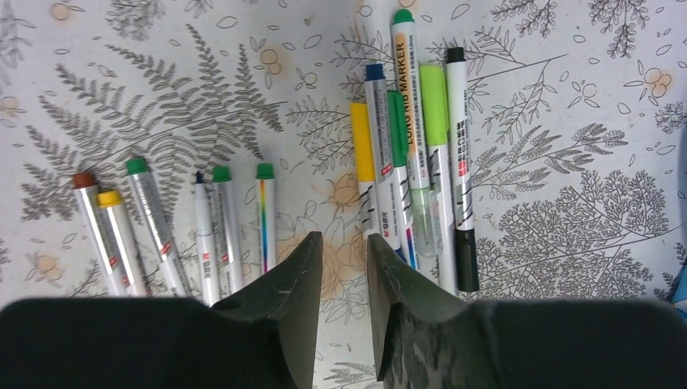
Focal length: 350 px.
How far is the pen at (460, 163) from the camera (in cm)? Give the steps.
True size ≈ 13.6 cm
Endpoints: (454, 48), (467, 291)
Size in the image = sqrt((467 - 454)^2 + (291 - 48)^2) = 243 px
Distance = focal length * true size / size in the image = 350 * 13.6 / 243 = 19.6 cm
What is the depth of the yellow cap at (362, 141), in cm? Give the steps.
True size ≈ 4.1 cm
Endpoints: (358, 103), (366, 180)
Size in the image = sqrt((366 - 358)^2 + (180 - 103)^2) = 77 px
Distance = focal length * true size / size in the image = 350 * 4.1 / 77 = 18.6 cm
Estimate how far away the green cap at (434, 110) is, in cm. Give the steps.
True size ≈ 4.1 cm
Endpoints: (431, 65), (437, 145)
Size in the image = sqrt((437 - 431)^2 + (145 - 65)^2) = 80 px
Distance = focal length * true size / size in the image = 350 * 4.1 / 80 = 17.9 cm
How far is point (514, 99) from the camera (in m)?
0.20
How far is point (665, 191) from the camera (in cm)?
21.3
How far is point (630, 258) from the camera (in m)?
0.22
